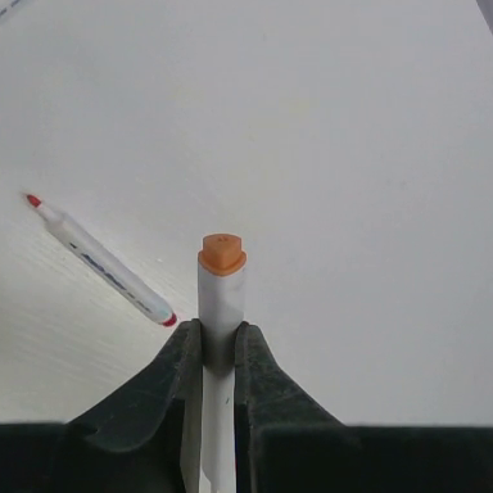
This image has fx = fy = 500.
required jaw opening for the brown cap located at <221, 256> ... 12 mm.
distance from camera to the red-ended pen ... 262 mm.
